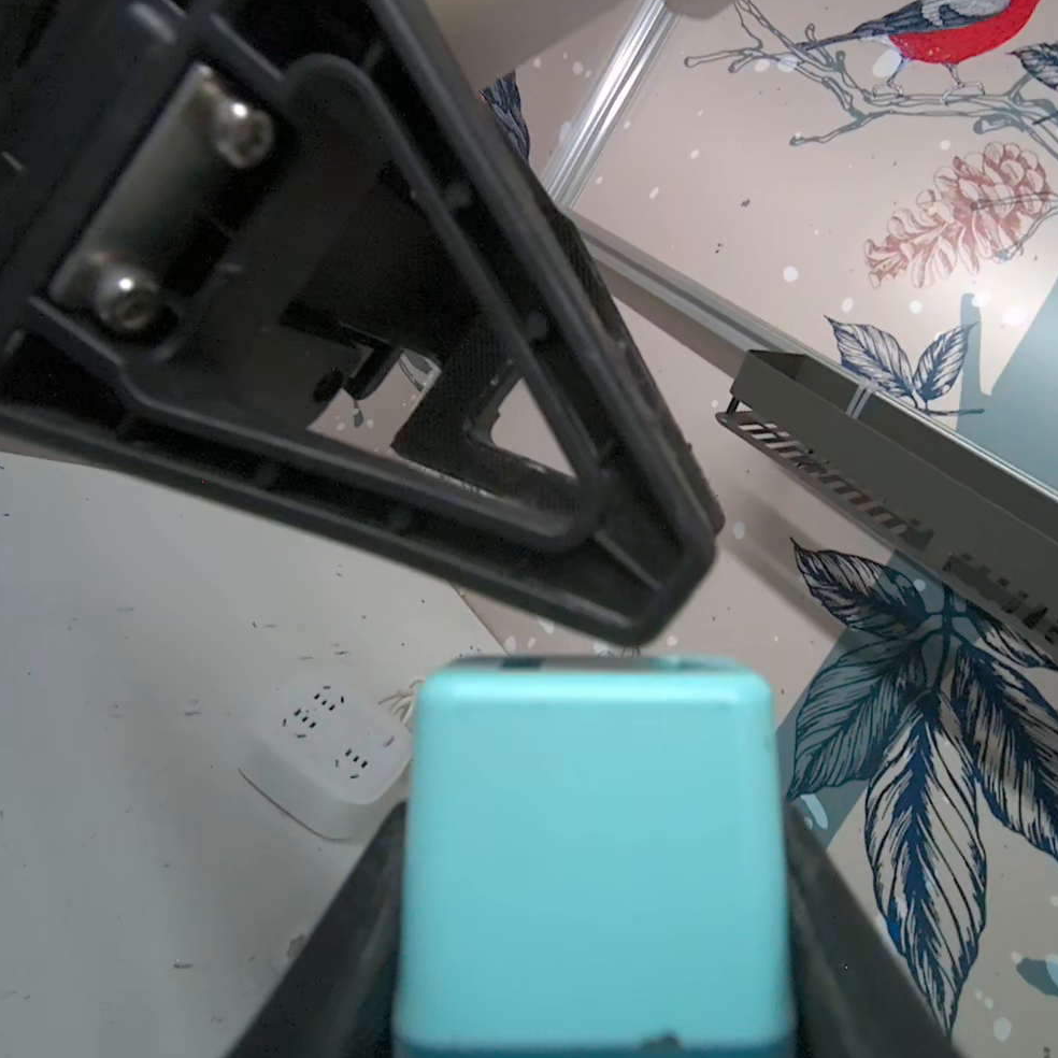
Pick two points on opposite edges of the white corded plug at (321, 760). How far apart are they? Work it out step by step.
True size ≈ 9.3 cm
Edges: (284, 810), (370, 696)
Apparent size = √((370 − 284)² + (810 − 696)²) = 143 px
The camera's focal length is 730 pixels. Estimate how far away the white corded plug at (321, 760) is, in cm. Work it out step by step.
Distance from the camera = focal length × true size ÷ apparent size = 730 × 9.3 ÷ 143 = 47.5 cm
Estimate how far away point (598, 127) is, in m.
0.91
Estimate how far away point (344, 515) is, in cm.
8.2
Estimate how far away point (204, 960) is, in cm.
34.7
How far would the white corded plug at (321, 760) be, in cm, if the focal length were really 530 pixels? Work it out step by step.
Distance from the camera = focal length × true size ÷ apparent size = 530 × 9.3 ÷ 143 = 34.5 cm
